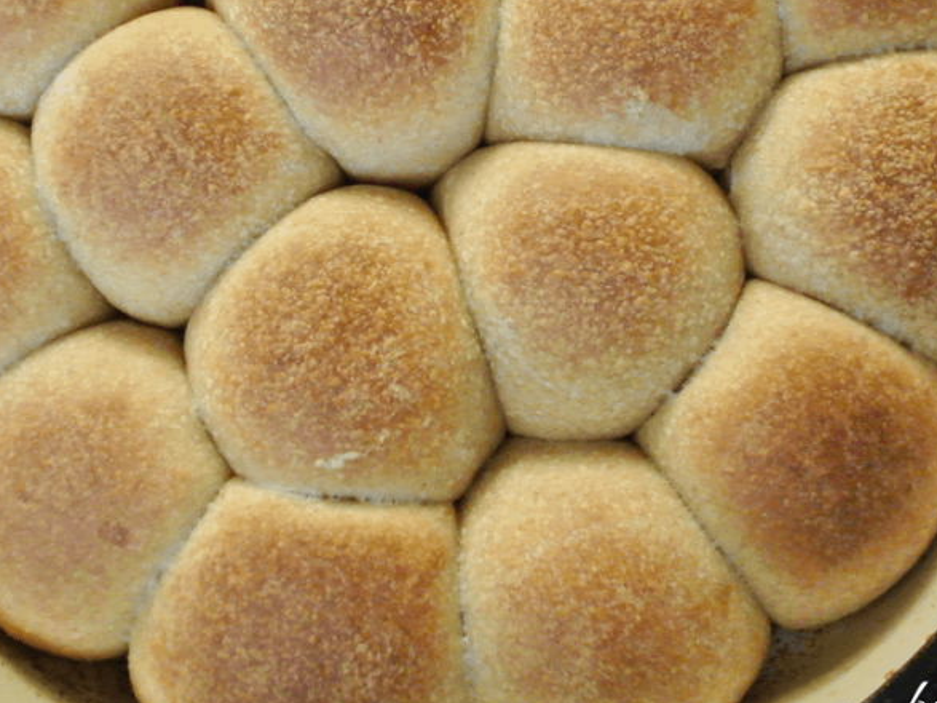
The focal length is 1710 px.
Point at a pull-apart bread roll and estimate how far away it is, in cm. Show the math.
Location: (811, 454)
Edge pixels: (744, 291), (875, 595)
Size in the image = √((875 − 744)² + (595 − 291)²) = 331 px
Real size ≈ 6.7 cm
Distance from the camera = focal length × real size ÷ size in the image = 1710 × 6.7 ÷ 331 = 34.6 cm
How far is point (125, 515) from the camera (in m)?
0.349
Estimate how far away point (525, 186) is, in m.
0.353
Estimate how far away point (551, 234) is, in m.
0.347
